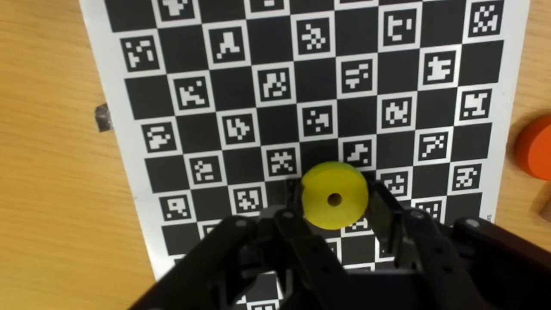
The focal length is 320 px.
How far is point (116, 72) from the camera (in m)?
0.146
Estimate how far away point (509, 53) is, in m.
0.150
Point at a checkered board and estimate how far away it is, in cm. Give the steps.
Location: (280, 124)
Edge pixels: (117, 139), (506, 139)
Span in the image = 506 − 117 = 389 px
Physical span ≈ 19.9 cm
Depth = focal length × physical span ÷ span in the image = 320 × 19.9 ÷ 389 = 16.4 cm
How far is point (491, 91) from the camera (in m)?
0.156
